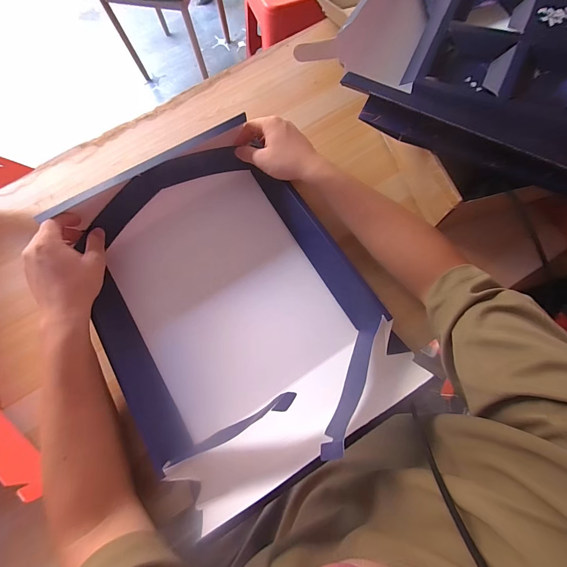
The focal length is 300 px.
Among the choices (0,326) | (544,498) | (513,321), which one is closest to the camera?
(544,498)

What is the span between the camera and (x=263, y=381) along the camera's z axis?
0.432 m

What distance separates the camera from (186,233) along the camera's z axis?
1.528 ft

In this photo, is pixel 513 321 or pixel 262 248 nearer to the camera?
pixel 513 321

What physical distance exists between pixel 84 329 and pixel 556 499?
18.76 inches

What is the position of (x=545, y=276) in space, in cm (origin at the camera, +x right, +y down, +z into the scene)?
(34.9, -0.9, 40.2)

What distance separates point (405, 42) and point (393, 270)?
1.167 feet

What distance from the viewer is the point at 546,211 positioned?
0.479m

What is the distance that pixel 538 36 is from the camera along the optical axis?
0.362 meters

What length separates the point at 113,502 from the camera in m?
0.348

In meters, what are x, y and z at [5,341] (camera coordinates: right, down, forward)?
(-0.453, 0.093, 0.482)

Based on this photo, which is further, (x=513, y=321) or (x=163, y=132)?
(x=163, y=132)

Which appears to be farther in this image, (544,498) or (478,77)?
(478,77)

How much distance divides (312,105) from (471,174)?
12.08 inches

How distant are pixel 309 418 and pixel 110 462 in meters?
0.246

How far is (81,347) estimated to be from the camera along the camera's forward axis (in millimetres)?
378

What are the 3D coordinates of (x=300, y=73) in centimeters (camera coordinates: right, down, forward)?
(3.3, -40.5, 55.7)

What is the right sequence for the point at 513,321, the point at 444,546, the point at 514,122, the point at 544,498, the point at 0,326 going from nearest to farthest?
the point at 544,498, the point at 444,546, the point at 513,321, the point at 514,122, the point at 0,326

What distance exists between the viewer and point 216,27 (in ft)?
6.022

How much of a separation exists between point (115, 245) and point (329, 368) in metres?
0.383

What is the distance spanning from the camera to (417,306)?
41.9 centimetres

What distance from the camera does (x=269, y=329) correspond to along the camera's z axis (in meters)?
0.456

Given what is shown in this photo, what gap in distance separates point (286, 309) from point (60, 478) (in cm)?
33.0
